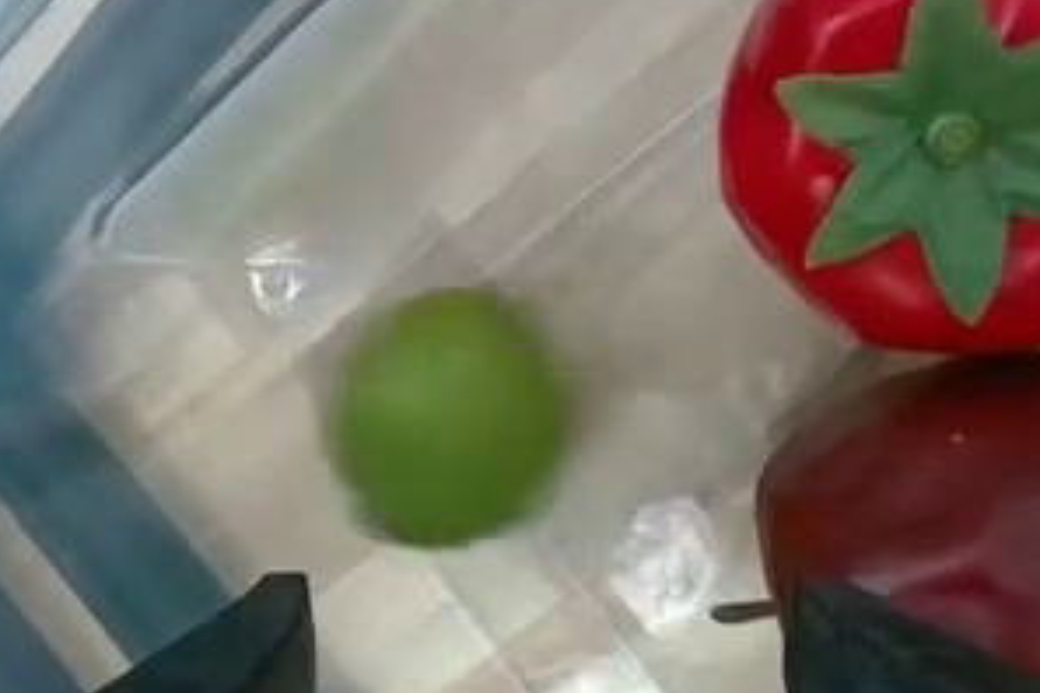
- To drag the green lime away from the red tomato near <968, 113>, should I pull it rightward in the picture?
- No.
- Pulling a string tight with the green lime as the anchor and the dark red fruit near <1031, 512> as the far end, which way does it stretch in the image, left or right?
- Right.
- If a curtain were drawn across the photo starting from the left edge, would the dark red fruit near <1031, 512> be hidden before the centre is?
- No.
